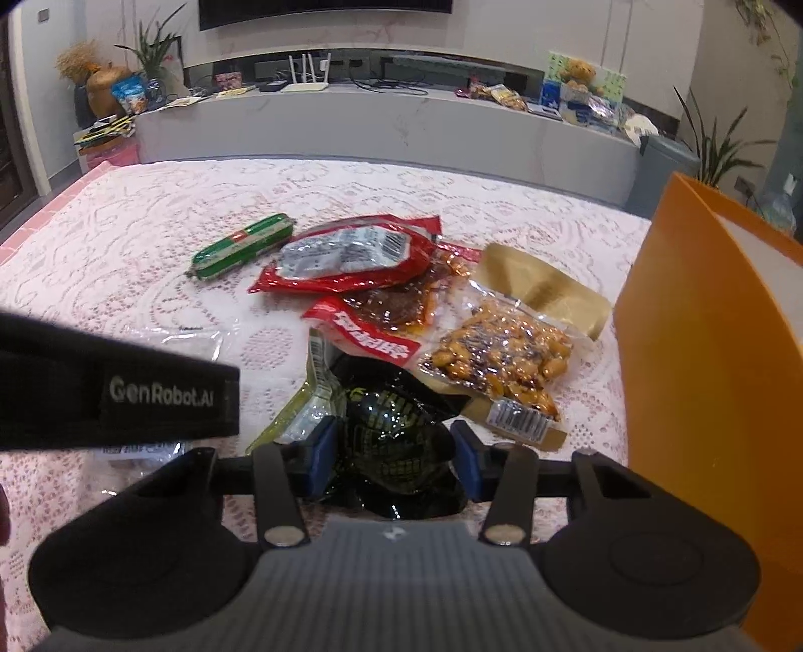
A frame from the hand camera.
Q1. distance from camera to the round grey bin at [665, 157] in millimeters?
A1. 1022

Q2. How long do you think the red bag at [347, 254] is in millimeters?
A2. 104

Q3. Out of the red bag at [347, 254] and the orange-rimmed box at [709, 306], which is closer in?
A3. orange-rimmed box

